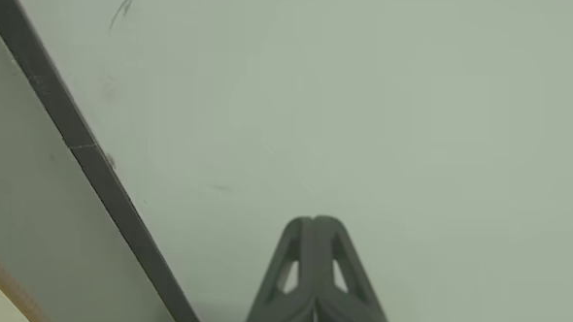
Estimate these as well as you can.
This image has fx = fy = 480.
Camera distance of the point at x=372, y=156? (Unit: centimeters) 62.2
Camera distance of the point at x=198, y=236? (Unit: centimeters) 76.1
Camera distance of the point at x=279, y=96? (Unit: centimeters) 59.7
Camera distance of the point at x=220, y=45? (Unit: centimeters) 57.2
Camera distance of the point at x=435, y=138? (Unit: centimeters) 58.9
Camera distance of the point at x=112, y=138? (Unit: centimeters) 67.9
